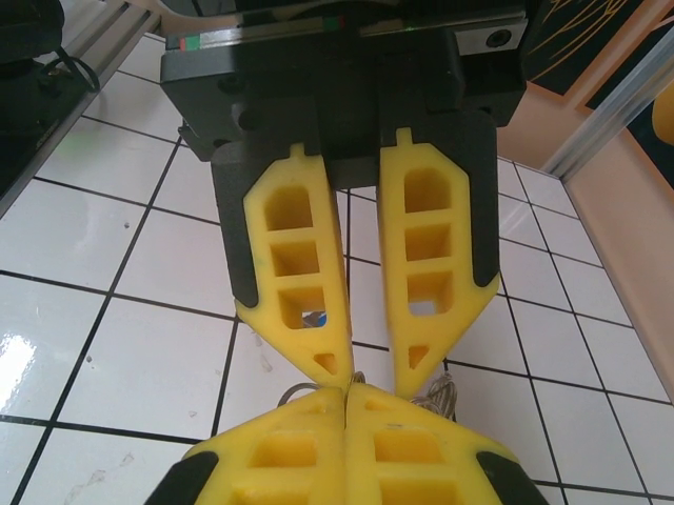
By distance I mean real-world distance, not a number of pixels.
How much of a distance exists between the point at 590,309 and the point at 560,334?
8.4 centimetres

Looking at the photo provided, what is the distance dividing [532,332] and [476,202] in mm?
425

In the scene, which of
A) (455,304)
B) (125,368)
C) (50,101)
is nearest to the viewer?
(455,304)

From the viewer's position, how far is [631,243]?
62.2 centimetres

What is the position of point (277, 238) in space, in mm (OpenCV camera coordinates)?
(-14, -4, 100)

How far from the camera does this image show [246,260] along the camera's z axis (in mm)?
100

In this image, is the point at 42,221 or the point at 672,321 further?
the point at 672,321

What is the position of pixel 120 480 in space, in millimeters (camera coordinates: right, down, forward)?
(-134, 138, 255)

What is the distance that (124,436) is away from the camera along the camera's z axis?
10.62 inches

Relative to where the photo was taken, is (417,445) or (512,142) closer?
(417,445)

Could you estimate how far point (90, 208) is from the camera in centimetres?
36.4

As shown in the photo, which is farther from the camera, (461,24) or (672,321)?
(672,321)

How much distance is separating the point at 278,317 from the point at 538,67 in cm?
71.0

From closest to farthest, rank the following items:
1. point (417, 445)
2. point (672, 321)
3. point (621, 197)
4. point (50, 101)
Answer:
point (417, 445), point (50, 101), point (672, 321), point (621, 197)

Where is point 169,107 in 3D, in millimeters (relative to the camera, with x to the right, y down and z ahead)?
(-196, -175, 484)

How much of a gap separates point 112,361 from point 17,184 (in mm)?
187

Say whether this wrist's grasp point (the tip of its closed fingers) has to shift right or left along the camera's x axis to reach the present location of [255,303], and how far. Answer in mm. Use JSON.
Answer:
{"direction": "left", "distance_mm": 22}

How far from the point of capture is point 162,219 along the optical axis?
38.5cm

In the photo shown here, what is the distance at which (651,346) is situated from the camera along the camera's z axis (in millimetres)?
540

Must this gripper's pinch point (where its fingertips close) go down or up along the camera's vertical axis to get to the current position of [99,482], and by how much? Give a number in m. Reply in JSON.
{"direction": "down", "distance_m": 0.103}

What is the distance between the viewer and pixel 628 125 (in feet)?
2.215

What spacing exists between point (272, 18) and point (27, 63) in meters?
0.363

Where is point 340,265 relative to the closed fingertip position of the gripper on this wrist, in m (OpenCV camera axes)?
(-0.001, -0.032, 0.012)

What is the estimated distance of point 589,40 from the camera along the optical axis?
614 millimetres

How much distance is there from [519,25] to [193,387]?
11.57 inches

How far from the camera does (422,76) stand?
9.7cm

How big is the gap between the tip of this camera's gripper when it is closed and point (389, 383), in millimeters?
284
